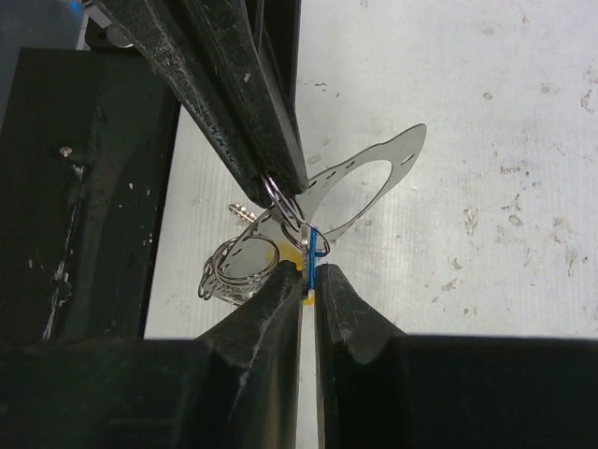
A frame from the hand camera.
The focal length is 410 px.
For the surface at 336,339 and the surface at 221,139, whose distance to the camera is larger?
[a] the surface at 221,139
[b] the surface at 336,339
a

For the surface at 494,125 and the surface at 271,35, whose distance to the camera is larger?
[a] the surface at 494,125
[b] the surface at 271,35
a

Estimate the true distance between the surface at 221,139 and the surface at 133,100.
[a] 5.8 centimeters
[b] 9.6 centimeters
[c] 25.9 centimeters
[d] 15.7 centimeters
c

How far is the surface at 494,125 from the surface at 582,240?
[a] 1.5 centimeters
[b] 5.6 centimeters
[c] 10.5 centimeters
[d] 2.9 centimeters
c

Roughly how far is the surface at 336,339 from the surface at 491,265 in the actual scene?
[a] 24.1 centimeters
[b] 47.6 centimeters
a

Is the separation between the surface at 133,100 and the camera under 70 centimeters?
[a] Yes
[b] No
a

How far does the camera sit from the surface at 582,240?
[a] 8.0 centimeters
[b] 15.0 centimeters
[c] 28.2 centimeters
c

